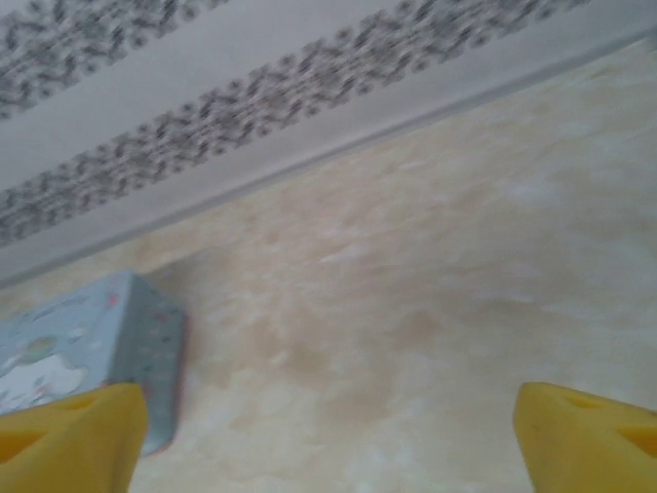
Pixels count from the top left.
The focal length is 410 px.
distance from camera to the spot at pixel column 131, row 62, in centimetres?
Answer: Depth: 39.0 cm.
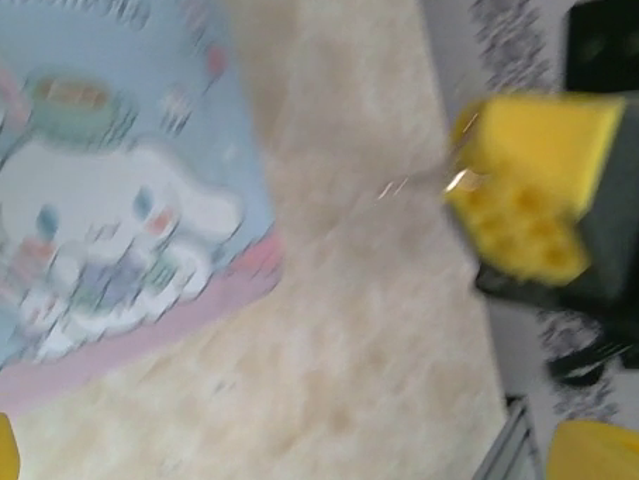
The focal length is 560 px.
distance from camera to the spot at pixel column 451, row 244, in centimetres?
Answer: Depth: 61.2 cm.
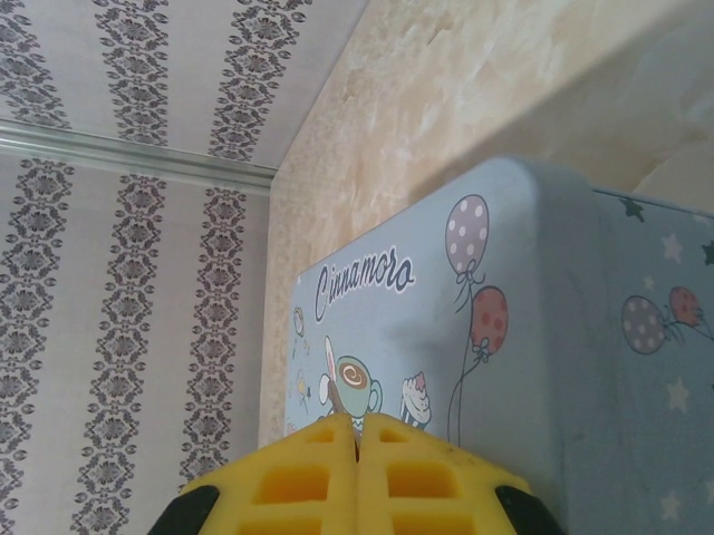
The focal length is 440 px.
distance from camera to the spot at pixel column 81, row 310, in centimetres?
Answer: Depth: 65.1 cm.
